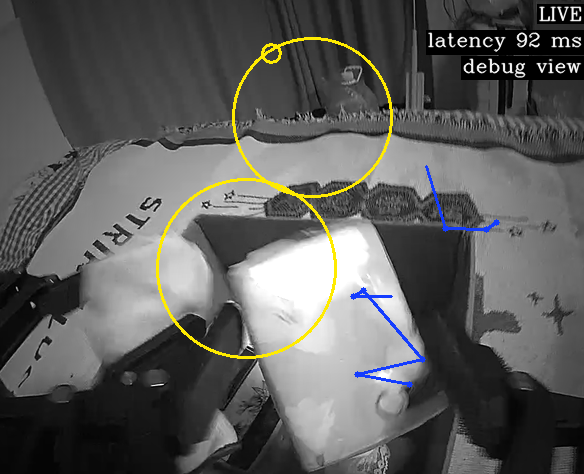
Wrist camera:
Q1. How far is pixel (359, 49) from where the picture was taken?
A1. 187.6 centimetres

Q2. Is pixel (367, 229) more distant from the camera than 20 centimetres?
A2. no

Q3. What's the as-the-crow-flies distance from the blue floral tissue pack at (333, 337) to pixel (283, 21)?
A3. 220.4 centimetres

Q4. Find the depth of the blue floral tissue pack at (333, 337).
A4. 10.4 centimetres

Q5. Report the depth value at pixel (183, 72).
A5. 130.9 centimetres

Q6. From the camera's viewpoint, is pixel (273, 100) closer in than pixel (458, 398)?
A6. no

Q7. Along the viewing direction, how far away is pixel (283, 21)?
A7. 183.9 centimetres

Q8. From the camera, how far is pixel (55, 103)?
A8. 83.1 centimetres

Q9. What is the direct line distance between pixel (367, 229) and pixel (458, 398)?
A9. 6.2 centimetres

